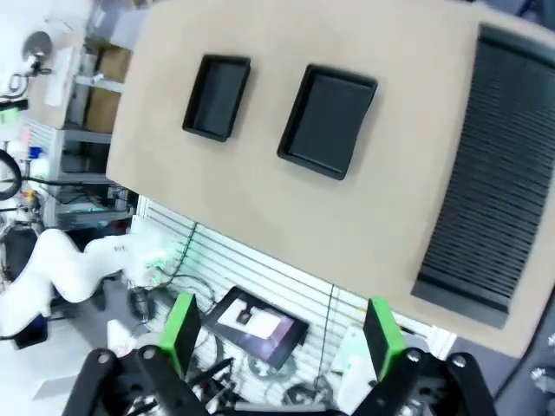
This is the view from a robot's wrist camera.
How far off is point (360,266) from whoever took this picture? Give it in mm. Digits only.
549
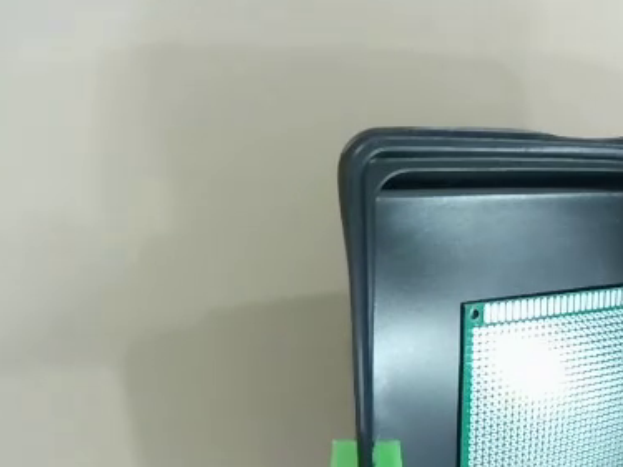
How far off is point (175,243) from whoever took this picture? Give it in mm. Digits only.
199
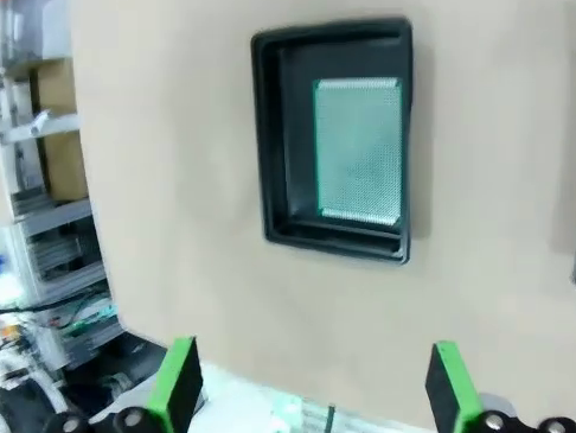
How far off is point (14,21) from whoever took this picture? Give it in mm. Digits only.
2286
